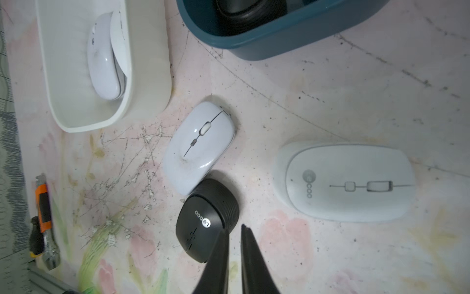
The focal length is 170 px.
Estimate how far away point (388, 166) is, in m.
0.114
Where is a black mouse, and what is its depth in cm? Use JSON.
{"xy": [209, 213], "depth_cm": 16.5}
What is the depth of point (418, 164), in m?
0.123
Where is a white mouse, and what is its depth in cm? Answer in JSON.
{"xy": [203, 137], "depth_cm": 16.9}
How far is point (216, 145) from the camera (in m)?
0.167
